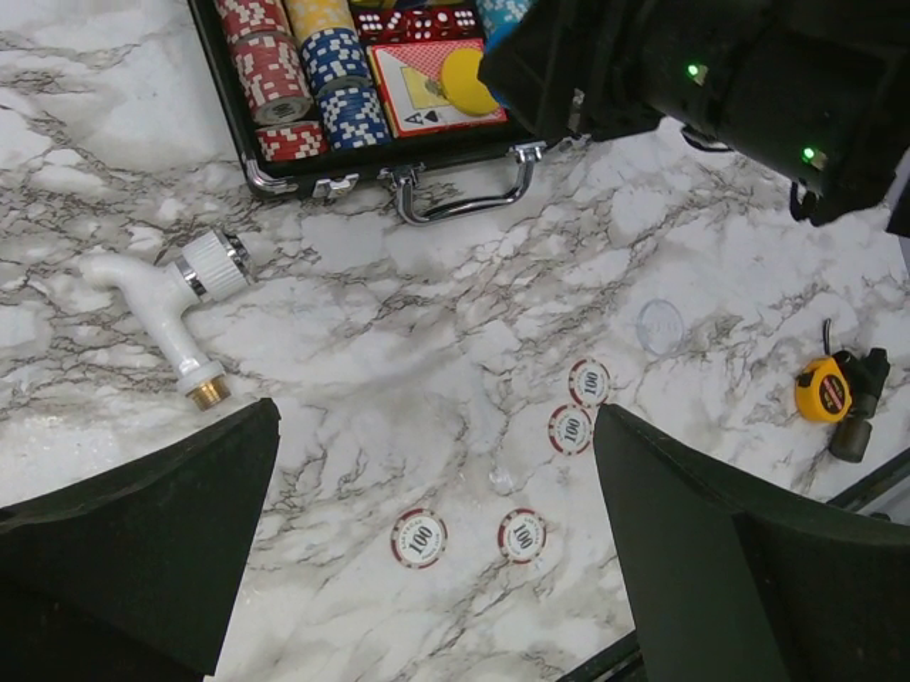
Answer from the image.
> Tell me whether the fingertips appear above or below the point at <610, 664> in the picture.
In the picture, the fingertips are above the point at <610, 664>.
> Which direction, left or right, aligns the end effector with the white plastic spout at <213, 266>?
The white plastic spout at <213, 266> is positioned to the gripper's left.
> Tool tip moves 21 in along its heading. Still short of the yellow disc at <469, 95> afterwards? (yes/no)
No
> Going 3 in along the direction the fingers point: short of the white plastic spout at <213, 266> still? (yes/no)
Yes
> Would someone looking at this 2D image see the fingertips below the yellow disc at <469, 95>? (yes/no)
Yes.
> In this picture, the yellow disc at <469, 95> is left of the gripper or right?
With respect to the fingers, the yellow disc at <469, 95> is located on the right.
